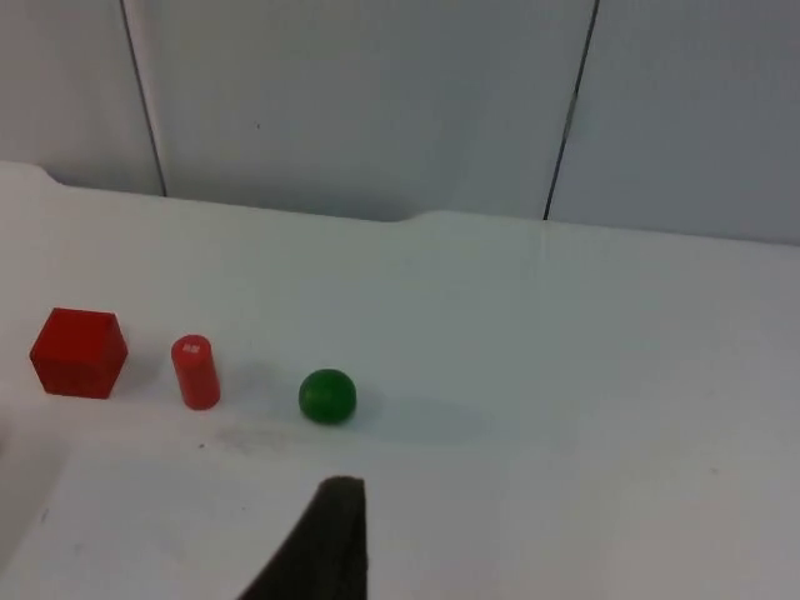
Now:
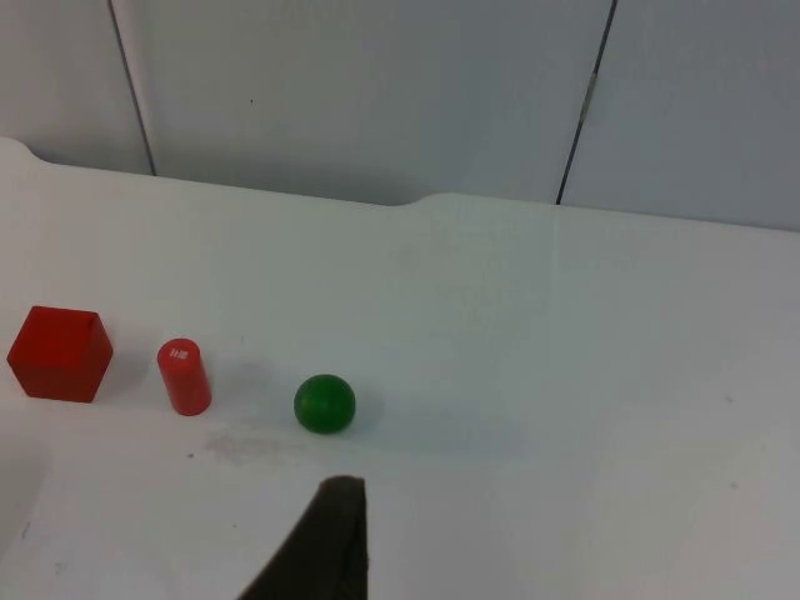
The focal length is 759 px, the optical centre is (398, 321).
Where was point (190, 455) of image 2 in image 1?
[201, 445]
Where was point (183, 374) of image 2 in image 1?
[195, 367]
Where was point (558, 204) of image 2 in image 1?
[545, 219]
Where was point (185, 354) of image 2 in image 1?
[197, 348]
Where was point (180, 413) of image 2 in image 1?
[191, 407]
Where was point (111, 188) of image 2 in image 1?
[126, 207]
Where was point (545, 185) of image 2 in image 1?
[532, 202]
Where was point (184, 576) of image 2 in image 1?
[196, 554]
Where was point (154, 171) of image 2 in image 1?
[165, 193]
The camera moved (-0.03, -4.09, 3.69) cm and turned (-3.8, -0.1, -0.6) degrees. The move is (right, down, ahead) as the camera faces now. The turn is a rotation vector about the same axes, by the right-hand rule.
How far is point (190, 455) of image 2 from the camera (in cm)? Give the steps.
In image 1: (201, 445)
Lens distortion: small
With the camera's turn undone = (201, 445) rotated by (3.8, 0.1, 0.6) degrees = (203, 392)
Shift in y = 392 - 455 = -63 px
Pixels from centre = 392 - 321 = 71 px
Depth = (focal length * move down - pixels from centre * move ahead) / shift = (759 * (-4.09) - 71 * 3.69) / (-63) = (-3104.31 - 261.99) / (-63) = -3366.3 / (-63) = 53.4 cm
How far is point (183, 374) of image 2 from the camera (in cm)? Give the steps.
In image 1: (195, 367)
Lens distortion: small
With the camera's turn undone = (195, 367) rotated by (3.8, 0.1, 0.6) degrees = (197, 314)
Shift in y = 314 - 374 = -60 px
Pixels from centre = 314 - 321 = -7 px
Depth = (focal length * move down - pixels from centre * move ahead) / shift = (759 * (-4.09) - (-7) * 3.69) / (-60) = (-3104.31 - (-25.83)) / (-60) = -3078.48 / (-60) = 51.3 cm
